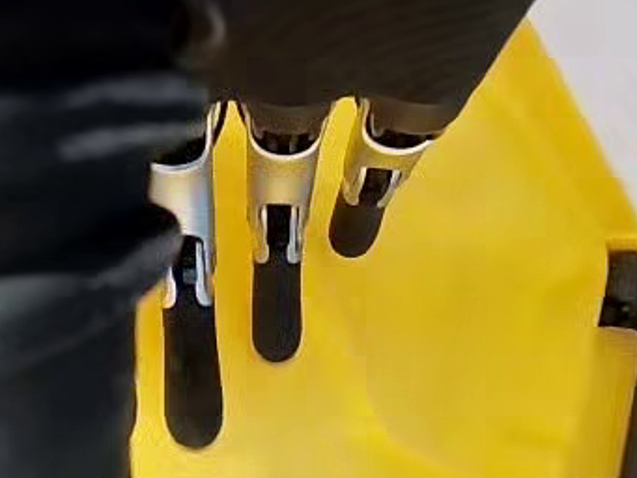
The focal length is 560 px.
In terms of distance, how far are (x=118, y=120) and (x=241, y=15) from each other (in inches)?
0.77

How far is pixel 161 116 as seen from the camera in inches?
2.09

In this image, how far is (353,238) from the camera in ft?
0.539

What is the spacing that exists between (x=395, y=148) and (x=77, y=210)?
90 mm

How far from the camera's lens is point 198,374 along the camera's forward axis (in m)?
0.139

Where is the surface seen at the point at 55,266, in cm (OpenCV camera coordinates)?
(-2.4, 0.2, 4.8)

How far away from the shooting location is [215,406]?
0.145 metres

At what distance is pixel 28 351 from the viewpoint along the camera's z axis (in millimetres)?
47

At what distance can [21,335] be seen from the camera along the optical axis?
4.6 centimetres

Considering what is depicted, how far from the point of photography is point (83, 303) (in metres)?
0.050

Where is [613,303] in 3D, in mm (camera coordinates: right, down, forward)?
(133, 31, 280)

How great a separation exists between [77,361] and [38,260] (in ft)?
0.038

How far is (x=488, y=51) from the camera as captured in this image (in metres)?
0.085

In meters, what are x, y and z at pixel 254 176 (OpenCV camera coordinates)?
(-0.016, -0.015, 0.139)

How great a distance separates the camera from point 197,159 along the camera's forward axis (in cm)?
12.3

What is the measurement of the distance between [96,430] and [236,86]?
0.048 metres
